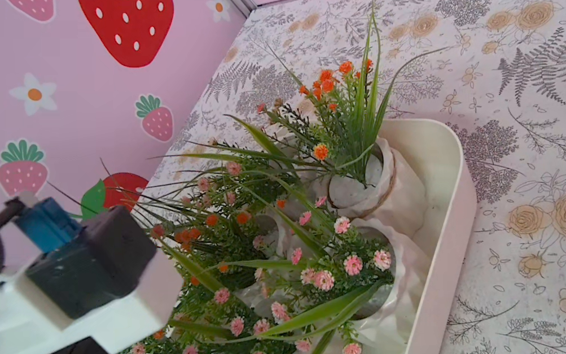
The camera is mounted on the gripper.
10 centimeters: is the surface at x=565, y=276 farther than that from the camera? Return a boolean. True
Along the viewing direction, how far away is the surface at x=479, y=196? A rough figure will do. 34 centimeters.
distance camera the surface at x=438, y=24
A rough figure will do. 49 centimeters.
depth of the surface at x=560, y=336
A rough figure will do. 24 centimeters.
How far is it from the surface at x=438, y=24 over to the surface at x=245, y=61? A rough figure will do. 42 centimeters.
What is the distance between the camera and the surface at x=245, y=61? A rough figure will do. 80 centimeters.
